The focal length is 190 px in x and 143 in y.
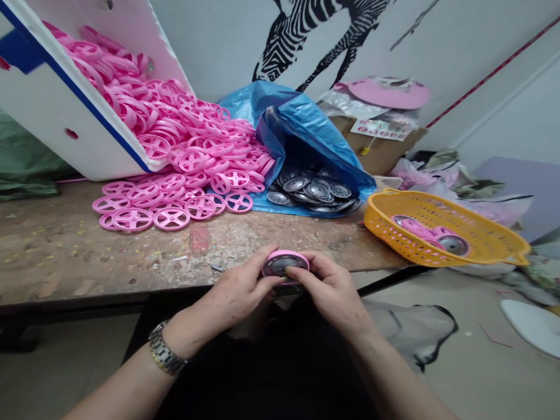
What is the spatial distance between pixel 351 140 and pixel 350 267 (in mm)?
934

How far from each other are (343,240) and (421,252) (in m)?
0.12

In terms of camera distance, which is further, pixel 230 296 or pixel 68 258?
pixel 68 258

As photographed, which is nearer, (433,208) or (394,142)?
(433,208)

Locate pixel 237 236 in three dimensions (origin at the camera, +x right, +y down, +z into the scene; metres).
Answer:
(-0.085, 0.069, 0.354)

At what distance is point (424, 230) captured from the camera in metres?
0.46

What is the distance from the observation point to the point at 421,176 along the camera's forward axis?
4.155 ft

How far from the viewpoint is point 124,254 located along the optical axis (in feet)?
0.85

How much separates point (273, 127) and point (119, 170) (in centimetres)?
35.5

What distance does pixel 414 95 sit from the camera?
1.02m

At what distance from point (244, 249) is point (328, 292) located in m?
0.16

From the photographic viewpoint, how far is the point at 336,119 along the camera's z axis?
104.6 cm

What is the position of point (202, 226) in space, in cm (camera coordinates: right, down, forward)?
(-15.7, 4.5, 35.6)

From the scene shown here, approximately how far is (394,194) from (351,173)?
118 millimetres

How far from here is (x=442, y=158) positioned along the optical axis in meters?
1.69

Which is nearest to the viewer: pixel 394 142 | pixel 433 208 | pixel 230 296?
pixel 230 296

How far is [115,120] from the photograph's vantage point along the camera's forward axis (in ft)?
0.90

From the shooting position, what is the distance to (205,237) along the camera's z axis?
0.33 m

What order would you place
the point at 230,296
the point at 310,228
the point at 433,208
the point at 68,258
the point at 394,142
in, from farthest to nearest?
the point at 394,142 > the point at 433,208 > the point at 310,228 > the point at 68,258 > the point at 230,296

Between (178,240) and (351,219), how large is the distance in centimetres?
40.6

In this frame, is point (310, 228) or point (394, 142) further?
point (394, 142)

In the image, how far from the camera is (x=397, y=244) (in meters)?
0.40

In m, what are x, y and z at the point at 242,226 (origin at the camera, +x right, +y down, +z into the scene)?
(-0.080, 0.045, 0.383)
